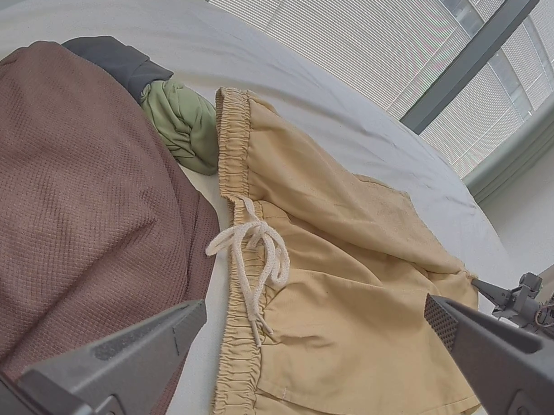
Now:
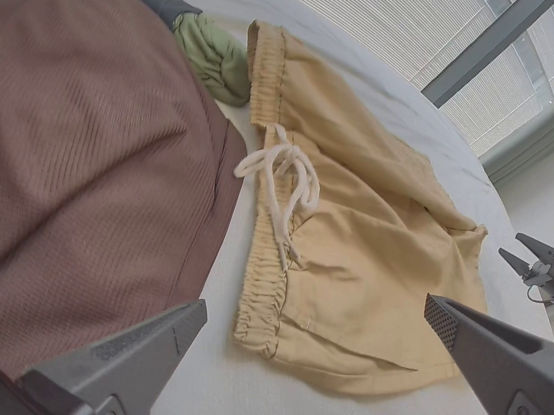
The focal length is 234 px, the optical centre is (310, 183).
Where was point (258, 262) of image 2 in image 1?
[232, 342]
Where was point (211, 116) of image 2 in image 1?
[181, 194]
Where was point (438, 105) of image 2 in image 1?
[419, 131]
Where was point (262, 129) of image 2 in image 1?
[231, 203]
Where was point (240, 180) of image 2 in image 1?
[213, 257]
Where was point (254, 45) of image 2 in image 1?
[220, 115]
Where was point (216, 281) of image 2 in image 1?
[194, 362]
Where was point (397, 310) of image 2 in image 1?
[377, 365]
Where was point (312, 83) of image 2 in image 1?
[278, 153]
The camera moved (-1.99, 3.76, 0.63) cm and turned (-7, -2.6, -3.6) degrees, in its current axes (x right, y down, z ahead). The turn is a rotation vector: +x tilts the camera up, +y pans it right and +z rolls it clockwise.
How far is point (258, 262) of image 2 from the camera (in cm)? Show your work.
Match in image 1: (232, 342)
Lens distortion: too large to triangulate
Depth by eye ≈ 15.3 cm
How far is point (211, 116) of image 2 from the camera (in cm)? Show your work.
Match in image 1: (181, 194)
Lens distortion: too large to triangulate
Depth by eye ≈ 19.6 cm
